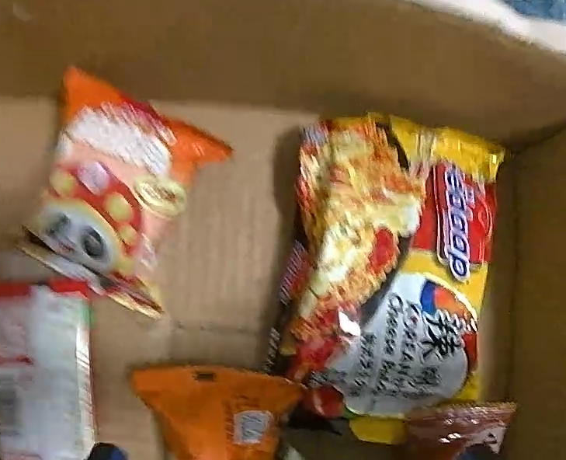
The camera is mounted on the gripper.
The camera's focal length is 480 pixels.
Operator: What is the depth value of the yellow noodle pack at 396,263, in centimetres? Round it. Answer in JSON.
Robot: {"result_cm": 23}
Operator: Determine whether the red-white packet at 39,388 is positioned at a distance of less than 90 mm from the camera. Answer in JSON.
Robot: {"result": false}
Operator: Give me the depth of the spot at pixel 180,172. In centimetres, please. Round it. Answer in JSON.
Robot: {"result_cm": 23}
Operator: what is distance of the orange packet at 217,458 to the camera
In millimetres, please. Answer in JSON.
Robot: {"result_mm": 205}
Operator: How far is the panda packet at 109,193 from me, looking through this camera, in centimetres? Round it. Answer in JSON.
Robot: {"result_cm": 21}
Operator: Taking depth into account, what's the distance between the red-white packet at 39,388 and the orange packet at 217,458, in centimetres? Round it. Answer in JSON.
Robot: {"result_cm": 10}
